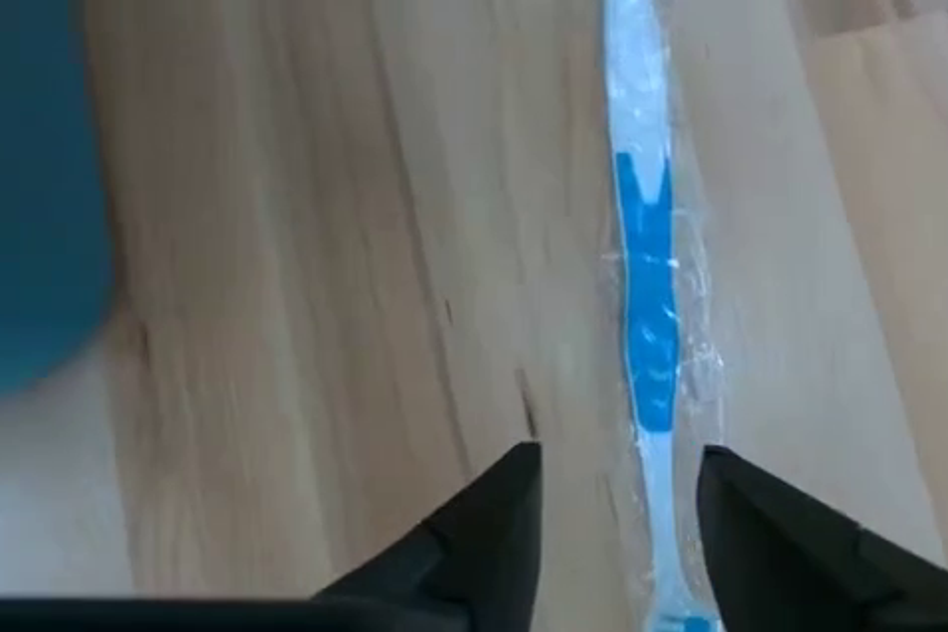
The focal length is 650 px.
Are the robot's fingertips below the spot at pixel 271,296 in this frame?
yes
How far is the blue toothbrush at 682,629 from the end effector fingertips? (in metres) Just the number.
0.05
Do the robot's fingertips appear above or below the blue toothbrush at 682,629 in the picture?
above
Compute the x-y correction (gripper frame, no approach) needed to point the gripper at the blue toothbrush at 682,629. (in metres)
right 0.02 and down 0.05
